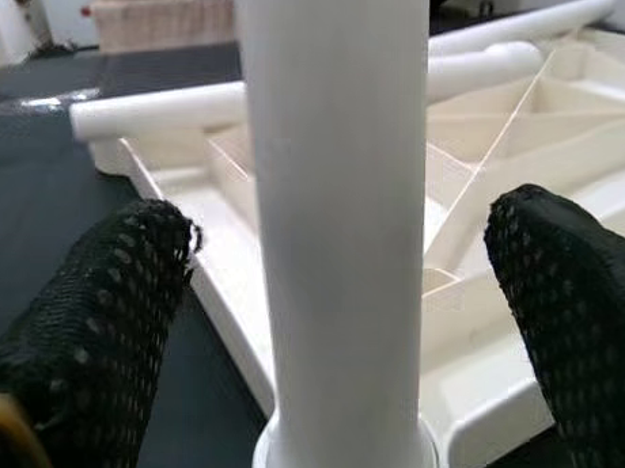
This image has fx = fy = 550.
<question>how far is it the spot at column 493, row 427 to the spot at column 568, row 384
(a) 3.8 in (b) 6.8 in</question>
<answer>a</answer>
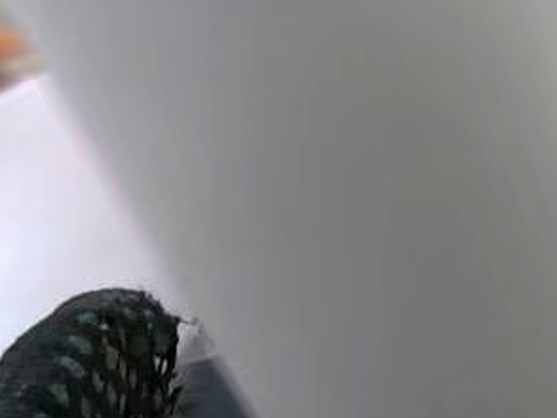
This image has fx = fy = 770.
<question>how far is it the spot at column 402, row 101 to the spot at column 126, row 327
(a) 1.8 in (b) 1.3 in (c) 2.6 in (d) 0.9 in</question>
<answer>a</answer>
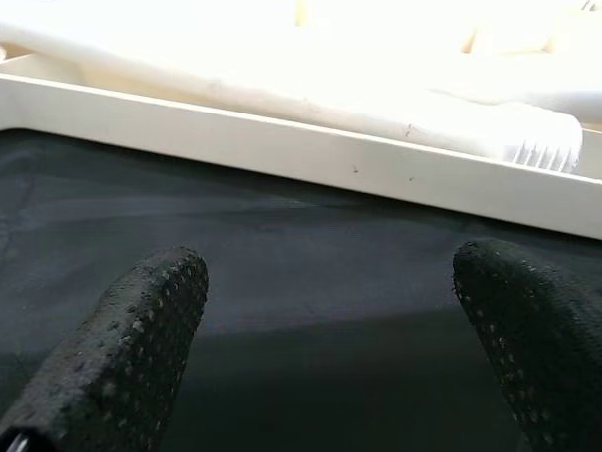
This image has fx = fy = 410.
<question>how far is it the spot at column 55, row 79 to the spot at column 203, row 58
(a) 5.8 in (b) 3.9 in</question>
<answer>b</answer>
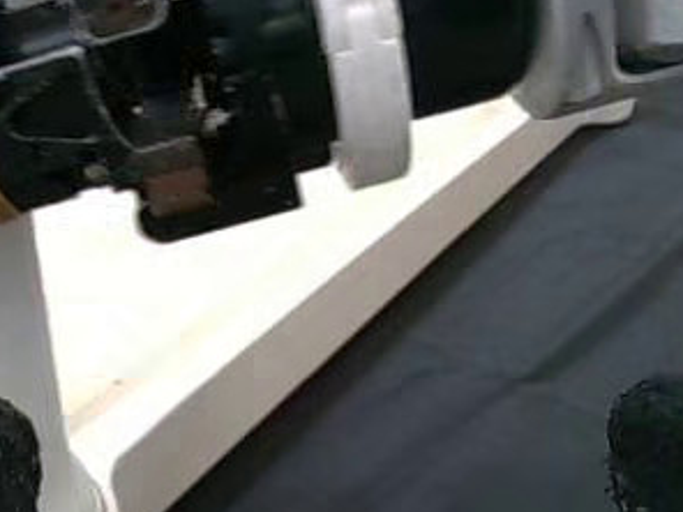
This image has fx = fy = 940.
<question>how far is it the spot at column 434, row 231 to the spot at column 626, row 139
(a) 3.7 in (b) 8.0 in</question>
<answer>b</answer>
